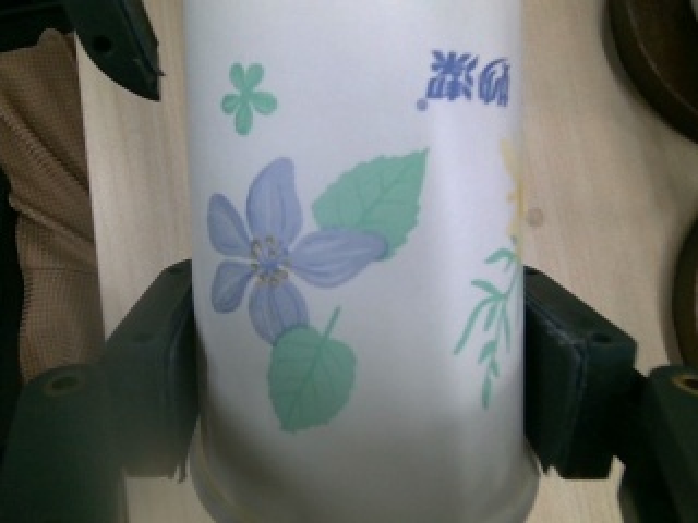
Question: Give me the difference in range between the point at (x=9, y=303) and the point at (x=413, y=391), the first being farther.
[A] 70 millimetres
[B] 105 millimetres
[C] 160 millimetres
Answer: [C] 160 millimetres

Question: Roughly how far is the point at (x=9, y=303) from the point at (x=147, y=317) in the actual scene?
[A] 201 millimetres
[B] 442 millimetres
[C] 298 millimetres
Answer: [A] 201 millimetres

Question: How far do you reckon the point at (x=79, y=188) is from the point at (x=1, y=251)?
[A] 49 millimetres
[B] 159 millimetres
[C] 89 millimetres
[D] 27 millimetres
Answer: [A] 49 millimetres

